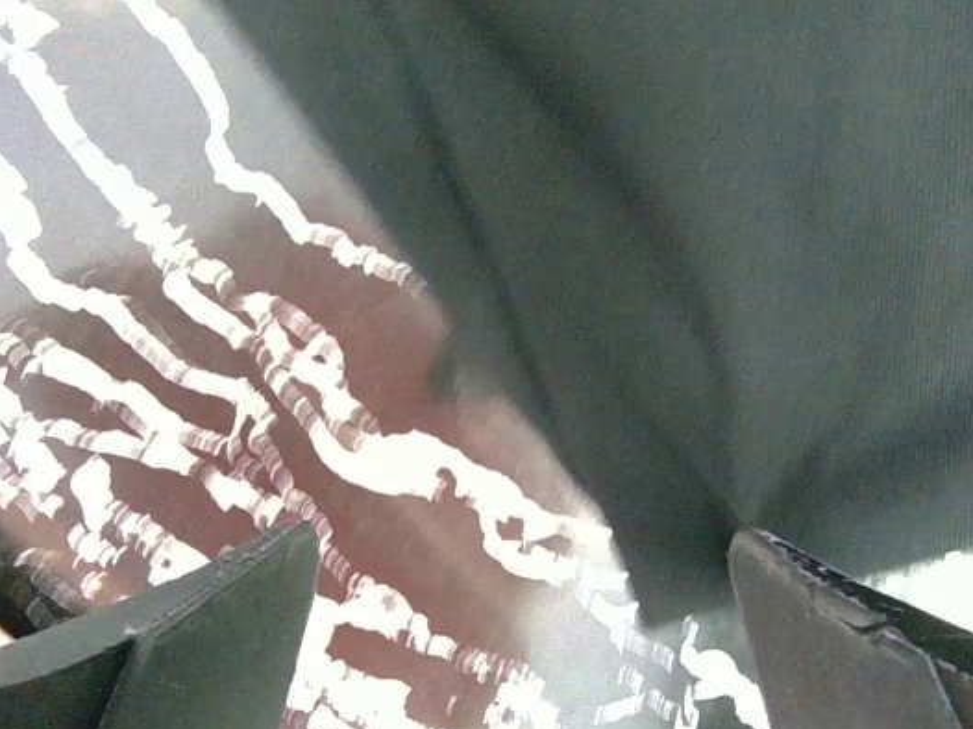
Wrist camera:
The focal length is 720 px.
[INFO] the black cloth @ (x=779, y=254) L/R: Right
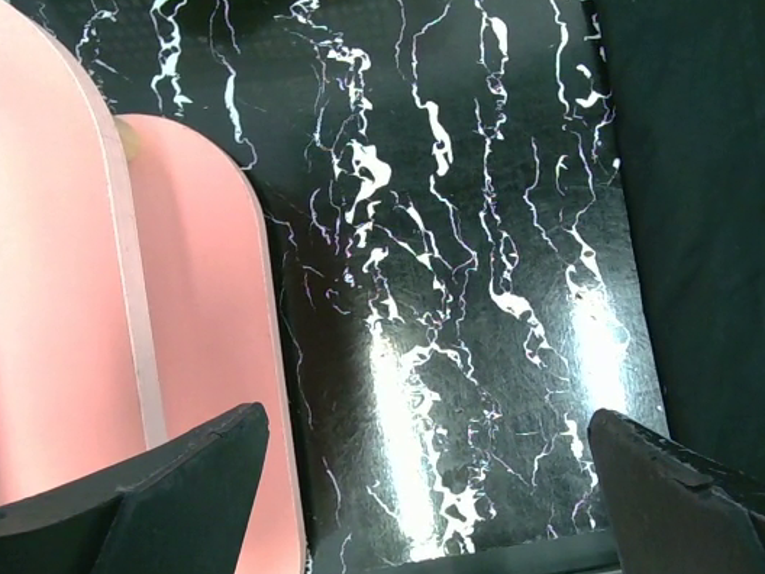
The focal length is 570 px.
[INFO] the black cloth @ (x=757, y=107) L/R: Right
